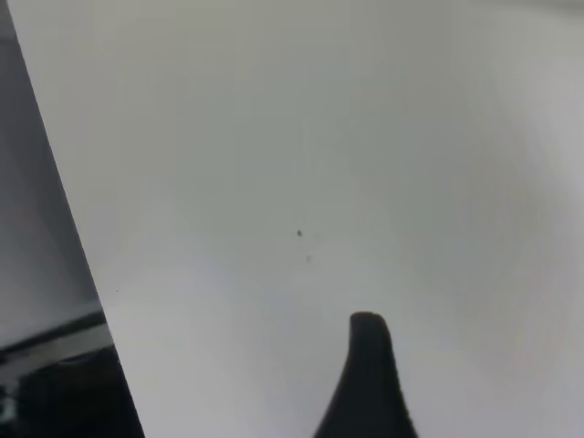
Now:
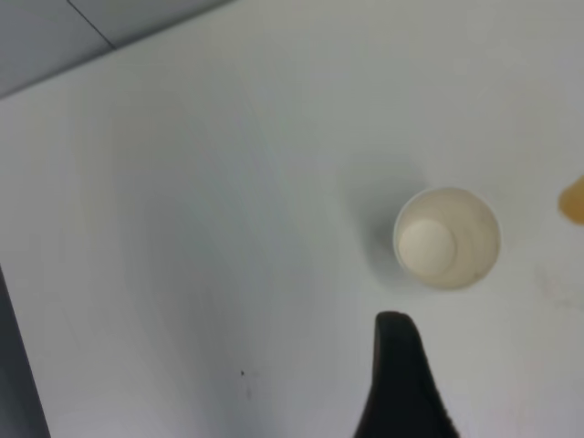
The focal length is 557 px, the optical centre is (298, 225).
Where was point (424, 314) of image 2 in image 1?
[565, 158]
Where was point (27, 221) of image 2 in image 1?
[58, 30]
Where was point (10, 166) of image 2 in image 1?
out of view
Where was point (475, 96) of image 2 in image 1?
out of view
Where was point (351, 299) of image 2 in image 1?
[451, 135]
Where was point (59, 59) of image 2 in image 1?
out of view
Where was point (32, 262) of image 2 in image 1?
[66, 81]
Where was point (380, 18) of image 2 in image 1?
out of view
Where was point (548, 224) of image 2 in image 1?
out of view
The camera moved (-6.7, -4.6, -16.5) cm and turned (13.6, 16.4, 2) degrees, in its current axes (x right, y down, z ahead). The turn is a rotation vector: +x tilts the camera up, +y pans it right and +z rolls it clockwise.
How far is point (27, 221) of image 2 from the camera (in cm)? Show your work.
Same point in image 1: (58, 30)
Lens distortion: small
Corrected for the turn = (58, 30) rotated by (-13.6, -16.4, -2) degrees = (-148, 160)
Shift in x = -148 - 27 = -175 px
Pixels from centre = -148 - 298 = -446 px
Depth = (focal length · move right - pixels from centre · move ahead) / shift = (557 · (-6.7) - (-446) · (-16.5)) / (-175) = (-3731.9 - 7359) / (-175) = -11090.9 / (-175) = 63.4 cm
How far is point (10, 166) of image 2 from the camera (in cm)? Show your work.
Same point in image 1: out of view, so can't triangulate
Depth ≈ 63.2 cm
